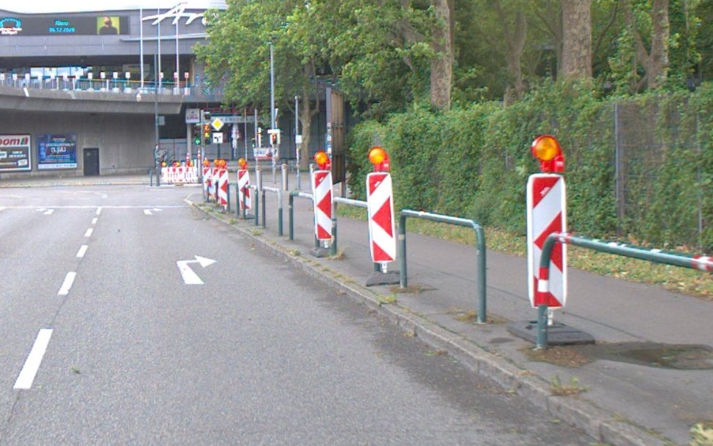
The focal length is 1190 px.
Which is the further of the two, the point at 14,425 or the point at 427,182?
the point at 427,182

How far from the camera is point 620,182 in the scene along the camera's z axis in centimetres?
1771

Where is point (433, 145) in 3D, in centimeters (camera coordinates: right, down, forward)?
(169, -164, 2645)

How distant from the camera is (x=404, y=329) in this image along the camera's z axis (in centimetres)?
1113

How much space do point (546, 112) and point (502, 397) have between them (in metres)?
13.0

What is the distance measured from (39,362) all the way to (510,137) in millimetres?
13756

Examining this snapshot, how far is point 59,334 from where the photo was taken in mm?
10756

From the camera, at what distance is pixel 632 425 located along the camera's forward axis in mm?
6696

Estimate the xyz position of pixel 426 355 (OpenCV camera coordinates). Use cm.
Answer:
(56, 101, 974)

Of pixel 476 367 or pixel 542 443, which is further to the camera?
pixel 476 367

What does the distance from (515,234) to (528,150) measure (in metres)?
1.46

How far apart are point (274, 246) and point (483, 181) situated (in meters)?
5.03

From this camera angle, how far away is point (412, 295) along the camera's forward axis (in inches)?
505

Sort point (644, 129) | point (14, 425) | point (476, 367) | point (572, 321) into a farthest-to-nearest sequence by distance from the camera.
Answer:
point (644, 129)
point (572, 321)
point (476, 367)
point (14, 425)

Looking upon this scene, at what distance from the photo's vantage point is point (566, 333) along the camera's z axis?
9514 millimetres

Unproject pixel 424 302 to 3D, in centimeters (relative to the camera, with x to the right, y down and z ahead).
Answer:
(67, 76, 1211)

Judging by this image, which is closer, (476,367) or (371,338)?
(476,367)

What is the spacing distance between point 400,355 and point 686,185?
7.23 m

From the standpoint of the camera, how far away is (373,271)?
617 inches

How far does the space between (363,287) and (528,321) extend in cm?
433

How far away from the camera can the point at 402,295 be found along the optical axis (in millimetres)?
12942

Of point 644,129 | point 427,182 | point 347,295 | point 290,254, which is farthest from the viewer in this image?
point 427,182

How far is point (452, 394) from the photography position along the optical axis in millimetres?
8185
